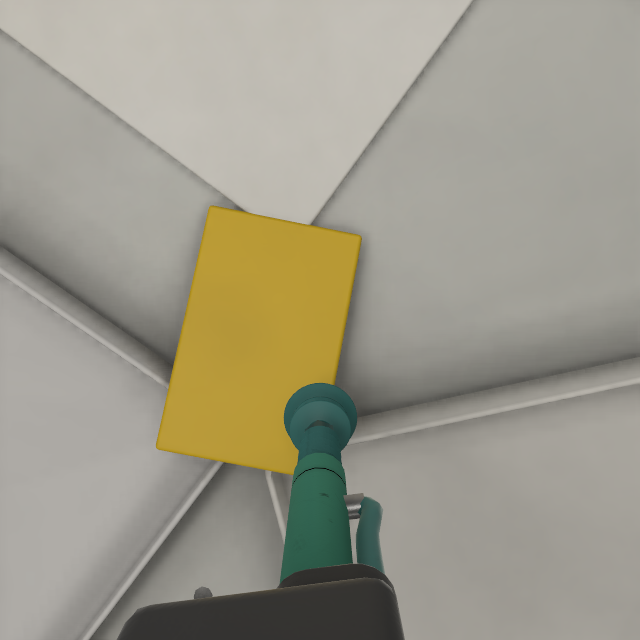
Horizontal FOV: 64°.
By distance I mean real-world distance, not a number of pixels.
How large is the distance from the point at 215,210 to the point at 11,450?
0.200 metres

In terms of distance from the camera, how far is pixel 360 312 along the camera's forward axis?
0.305m

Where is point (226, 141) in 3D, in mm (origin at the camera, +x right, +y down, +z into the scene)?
(-52, -100, 283)

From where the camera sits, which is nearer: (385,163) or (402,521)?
(385,163)

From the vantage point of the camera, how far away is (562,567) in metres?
0.330

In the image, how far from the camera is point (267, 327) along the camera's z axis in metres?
0.283

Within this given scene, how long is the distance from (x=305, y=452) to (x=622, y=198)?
0.240 m

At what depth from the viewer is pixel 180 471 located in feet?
1.052

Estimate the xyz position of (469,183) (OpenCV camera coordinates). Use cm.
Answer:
(8.6, -7.8, 29.0)

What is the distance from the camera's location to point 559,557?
32.9cm

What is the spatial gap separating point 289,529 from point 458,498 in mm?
218

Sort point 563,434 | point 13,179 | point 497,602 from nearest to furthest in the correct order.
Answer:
point 13,179
point 563,434
point 497,602

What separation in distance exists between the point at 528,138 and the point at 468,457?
0.192 metres

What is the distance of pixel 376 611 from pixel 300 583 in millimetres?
61

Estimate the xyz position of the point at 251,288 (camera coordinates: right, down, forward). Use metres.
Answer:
(-0.039, -0.018, 0.285)

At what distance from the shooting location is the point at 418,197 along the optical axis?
0.292m

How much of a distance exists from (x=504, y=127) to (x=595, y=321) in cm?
12.7

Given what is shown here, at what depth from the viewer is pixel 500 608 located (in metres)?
0.336

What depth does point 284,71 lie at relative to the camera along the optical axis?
10.88 inches

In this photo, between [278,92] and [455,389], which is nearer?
[278,92]

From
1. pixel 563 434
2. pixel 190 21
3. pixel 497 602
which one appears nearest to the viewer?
pixel 190 21

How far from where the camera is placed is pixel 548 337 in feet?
1.005

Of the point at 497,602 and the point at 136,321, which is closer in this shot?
the point at 136,321
